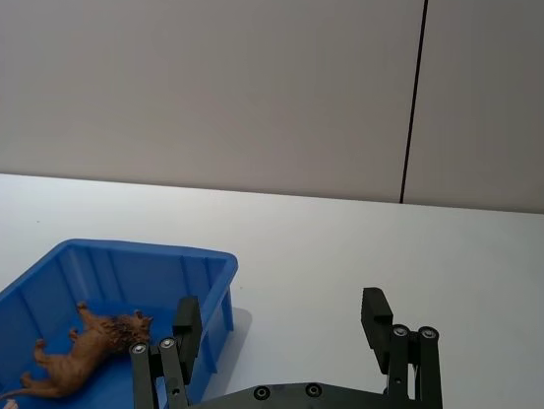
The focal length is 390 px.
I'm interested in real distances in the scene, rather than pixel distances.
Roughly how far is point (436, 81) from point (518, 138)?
4.86 inches

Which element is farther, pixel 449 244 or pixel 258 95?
pixel 258 95

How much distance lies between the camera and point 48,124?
61.8cm

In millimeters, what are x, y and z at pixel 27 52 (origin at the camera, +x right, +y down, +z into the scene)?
(-362, -224, 565)

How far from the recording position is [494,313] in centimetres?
36.6

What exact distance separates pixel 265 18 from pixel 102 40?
0.766ft

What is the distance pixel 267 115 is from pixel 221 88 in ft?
0.238

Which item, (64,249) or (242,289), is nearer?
(64,249)

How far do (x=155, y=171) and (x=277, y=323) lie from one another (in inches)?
14.01

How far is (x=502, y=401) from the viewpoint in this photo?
291 mm

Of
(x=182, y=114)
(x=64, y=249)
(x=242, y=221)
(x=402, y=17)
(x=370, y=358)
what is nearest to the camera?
(x=370, y=358)

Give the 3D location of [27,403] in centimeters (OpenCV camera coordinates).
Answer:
(-19.3, 15.6, 30.1)

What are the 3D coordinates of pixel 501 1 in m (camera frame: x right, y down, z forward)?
(0.247, -0.218, 0.414)

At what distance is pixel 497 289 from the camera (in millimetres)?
393

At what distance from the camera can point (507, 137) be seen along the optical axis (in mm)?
473

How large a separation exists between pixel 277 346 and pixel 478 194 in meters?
0.349

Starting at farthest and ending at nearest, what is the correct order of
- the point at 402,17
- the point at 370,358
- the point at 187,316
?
the point at 402,17 > the point at 370,358 > the point at 187,316

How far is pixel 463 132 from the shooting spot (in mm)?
484

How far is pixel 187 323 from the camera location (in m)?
0.158

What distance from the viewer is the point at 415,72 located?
0.468 meters

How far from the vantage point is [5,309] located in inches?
11.92

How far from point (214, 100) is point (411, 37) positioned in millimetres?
264

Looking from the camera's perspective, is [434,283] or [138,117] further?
[138,117]
